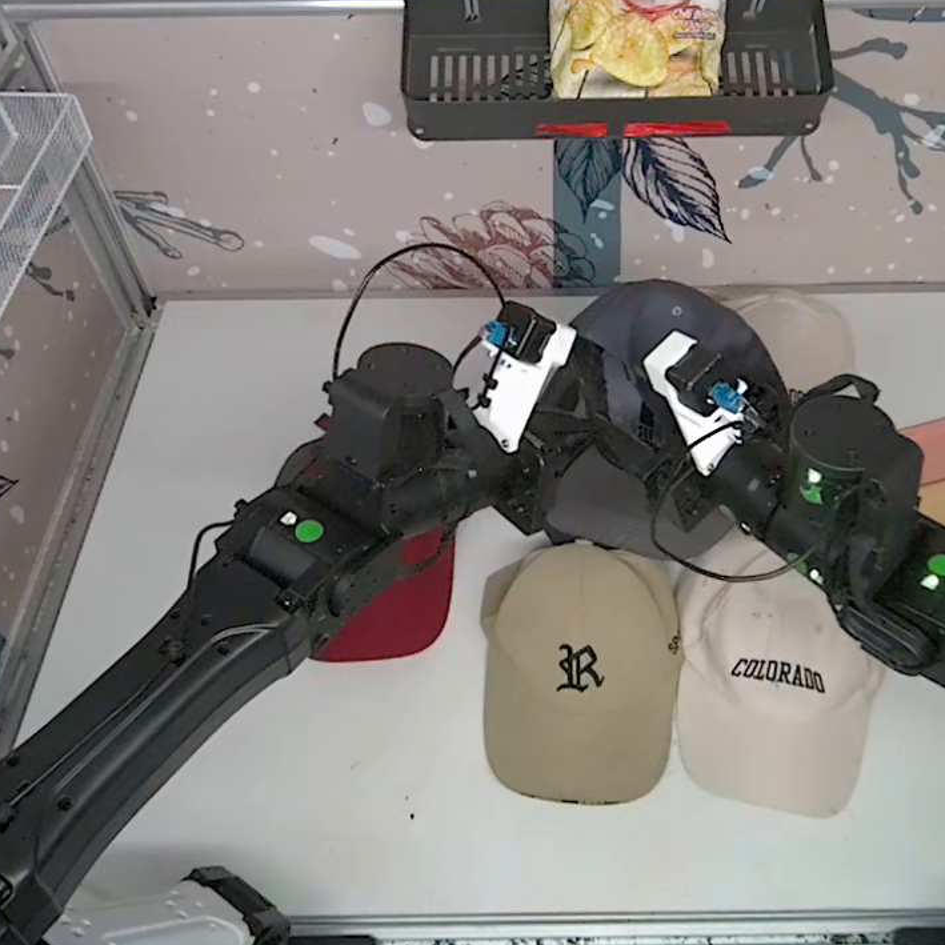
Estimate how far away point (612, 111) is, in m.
0.910
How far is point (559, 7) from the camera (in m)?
0.897
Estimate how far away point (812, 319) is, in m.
1.081
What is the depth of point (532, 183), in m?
1.171
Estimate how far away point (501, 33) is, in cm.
95.0
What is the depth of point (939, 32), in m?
1.029
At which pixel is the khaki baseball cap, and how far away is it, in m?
(581, 639), 0.853 m
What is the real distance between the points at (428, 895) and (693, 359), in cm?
54.6
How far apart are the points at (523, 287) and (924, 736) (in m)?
0.700
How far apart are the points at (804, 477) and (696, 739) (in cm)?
43.3
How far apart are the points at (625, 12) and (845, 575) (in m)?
0.553
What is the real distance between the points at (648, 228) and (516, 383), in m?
0.643
